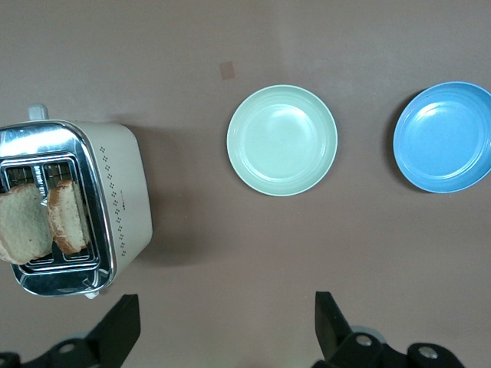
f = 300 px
Q: How far away along the pointing direction is the mint-green plate at (x=281, y=137) from the gripper fingertips? (Unit: m) Leave out the unit.
A: 0.396
Q: Is the toaster at (x=44, y=151) beyond where the jaws end up after a 0.1 meters advance along their pointing direction?
A: Yes
Q: whats the distance gripper tips -> the slice at (x=26, y=238)
(Unit: m) Leave out the unit.
A: 0.374
Q: From the wrist camera view, is the toaster at (x=44, y=151) on the gripper's left side?
A: Yes
Q: Relative to my fingertips, how far to the side is the mint-green plate at (x=281, y=137)? (Unit: m) Leave out the unit. Use signs: + is right.
A: 0.072
